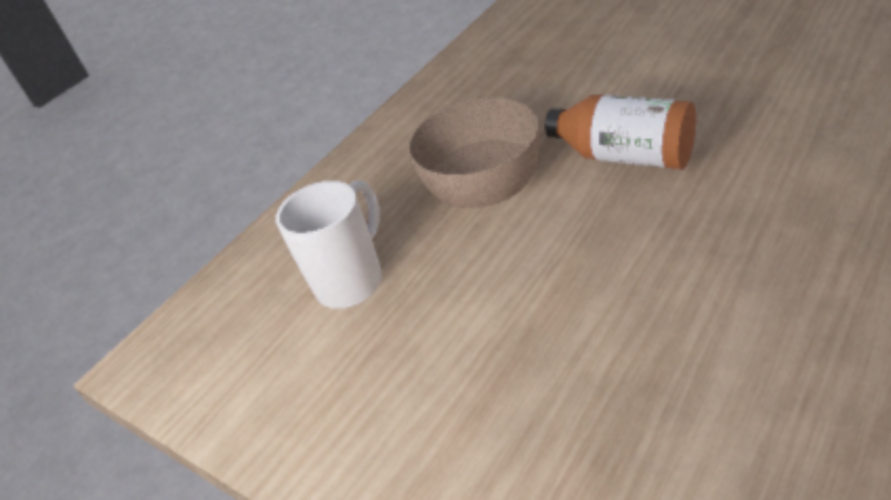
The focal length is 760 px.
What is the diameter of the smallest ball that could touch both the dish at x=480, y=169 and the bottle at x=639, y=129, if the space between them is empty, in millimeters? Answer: about 7 mm
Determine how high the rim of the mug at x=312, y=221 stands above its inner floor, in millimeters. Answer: about 90 mm
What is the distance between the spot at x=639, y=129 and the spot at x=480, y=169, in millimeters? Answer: about 172 mm
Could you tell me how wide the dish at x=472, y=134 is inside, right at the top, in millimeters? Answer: about 129 mm
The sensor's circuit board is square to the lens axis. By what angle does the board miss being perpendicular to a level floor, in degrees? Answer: about 41°
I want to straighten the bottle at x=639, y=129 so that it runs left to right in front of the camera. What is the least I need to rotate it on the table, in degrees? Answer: about 28°
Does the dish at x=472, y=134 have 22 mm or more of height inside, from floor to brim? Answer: yes
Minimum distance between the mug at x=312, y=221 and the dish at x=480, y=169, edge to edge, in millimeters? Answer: about 53 mm
